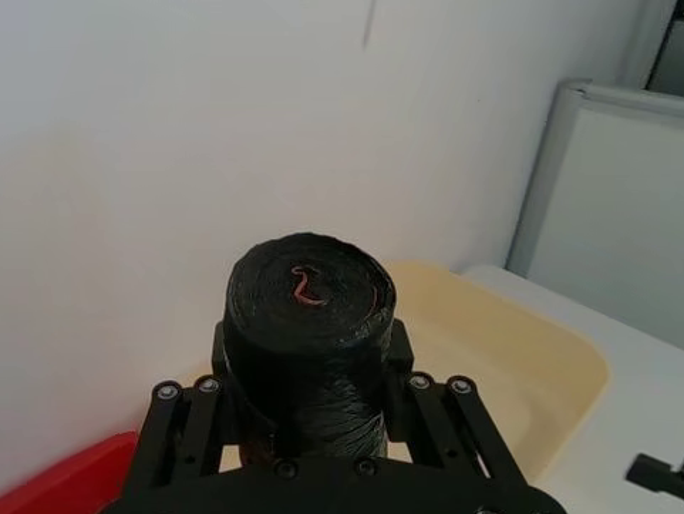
Pixel (148, 323) — depth, in millimetres? Leave out the unit. 393
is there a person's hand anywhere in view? no
Give the depth of pixel (465, 423) relative to the camera. Give it in millimetres. Leave out the unit. 147
What's the distance to pixel (60, 509) from the camera position, in millimetres? Leave out the unit. 365
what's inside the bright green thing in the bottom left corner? the thing in that corner is red, not green
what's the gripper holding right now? a black roll, looks like plastic bags
